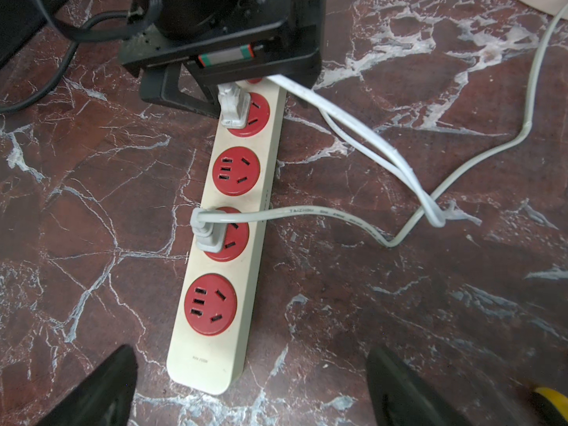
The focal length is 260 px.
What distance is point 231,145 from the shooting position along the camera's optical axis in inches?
7.88

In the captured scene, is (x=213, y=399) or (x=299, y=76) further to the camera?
(x=213, y=399)

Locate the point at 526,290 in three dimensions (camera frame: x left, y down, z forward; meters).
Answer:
(-0.149, 0.045, 0.185)

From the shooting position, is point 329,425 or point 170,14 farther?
point 329,425

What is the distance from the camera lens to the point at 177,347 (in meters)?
0.17

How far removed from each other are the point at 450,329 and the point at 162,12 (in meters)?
0.24

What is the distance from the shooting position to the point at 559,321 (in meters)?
0.18

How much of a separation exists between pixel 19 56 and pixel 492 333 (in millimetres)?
559

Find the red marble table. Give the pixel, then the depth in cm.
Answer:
(44, 221), 23.7 cm

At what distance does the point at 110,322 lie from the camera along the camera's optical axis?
20.6 centimetres

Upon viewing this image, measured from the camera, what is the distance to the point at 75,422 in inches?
2.30

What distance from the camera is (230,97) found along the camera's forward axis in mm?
181

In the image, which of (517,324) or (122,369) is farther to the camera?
(517,324)

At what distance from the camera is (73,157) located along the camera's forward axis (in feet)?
0.83

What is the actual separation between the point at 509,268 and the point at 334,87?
0.579 feet

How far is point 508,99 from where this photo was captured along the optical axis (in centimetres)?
21.8

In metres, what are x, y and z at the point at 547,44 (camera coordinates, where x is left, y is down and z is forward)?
(-0.195, -0.118, 0.222)

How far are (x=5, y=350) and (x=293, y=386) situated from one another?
0.26 metres

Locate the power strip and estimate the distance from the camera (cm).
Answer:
[207, 367], 16.4 cm
